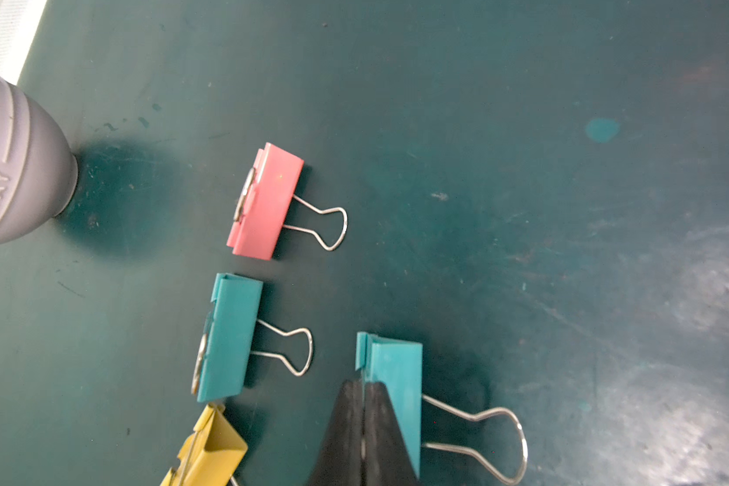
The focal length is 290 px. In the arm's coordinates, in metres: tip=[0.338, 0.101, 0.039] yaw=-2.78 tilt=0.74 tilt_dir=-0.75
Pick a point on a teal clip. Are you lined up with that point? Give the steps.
Teal clip: pixel (396, 375)
Spot straight below the gripper: (384, 375)
Offset right in the image ≈ 0.014 m
Offset up in the image ≈ 0.009 m
Image right, in the arm's axes = (cos(yaw), sin(yaw)) = (cos(-2.78), sin(-2.78)) = (-0.935, -0.354)
Image up, in the arm's axes = (-sin(yaw), cos(yaw)) = (0.354, -0.935)
Move = offset right × image right + offset up × image up = 0.014 × (-0.935, -0.354) + 0.009 × (0.354, -0.935) = (-0.010, -0.013) m
Goal = tip + move = (0.338, 0.101) + (-0.010, -0.013) = (0.328, 0.088) m
Length of the move = √((-0.010)² + (-0.013)²) = 0.016 m
Lined up (within 0.02 m)? 0.016 < 0.02, so yes
